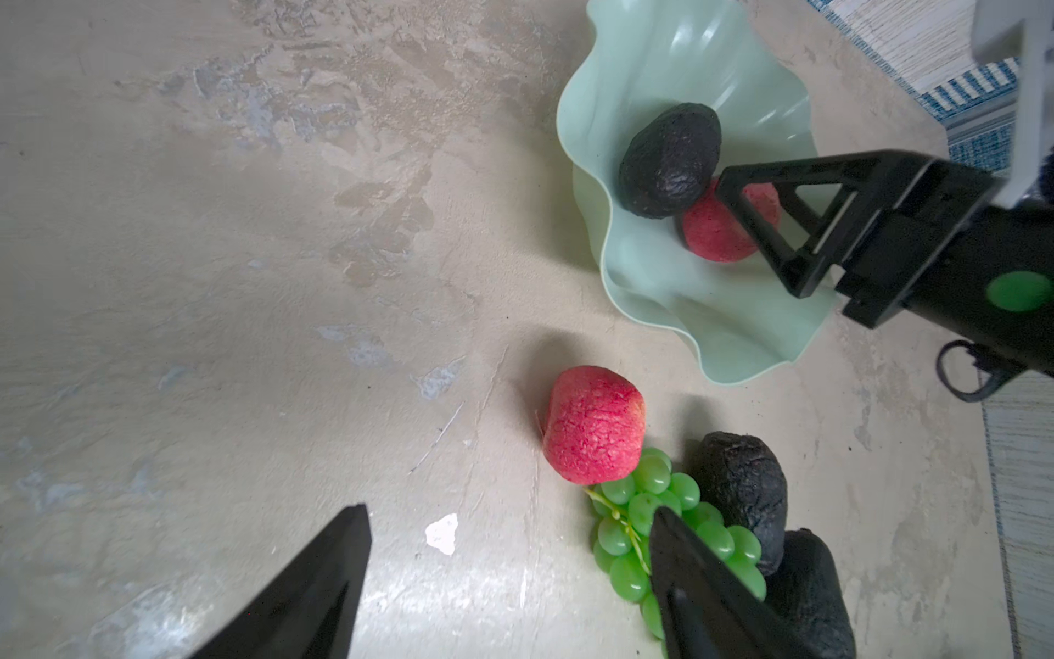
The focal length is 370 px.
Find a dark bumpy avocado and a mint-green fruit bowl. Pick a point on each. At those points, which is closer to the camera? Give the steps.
Dark bumpy avocado: at (667, 166), depth ≈ 22.1 cm
Mint-green fruit bowl: at (675, 51), depth ≈ 24.4 cm
Depths: 22.1 < 24.4
Answer: dark bumpy avocado
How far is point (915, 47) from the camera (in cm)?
50.6
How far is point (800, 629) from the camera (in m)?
0.217
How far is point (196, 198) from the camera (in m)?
0.159
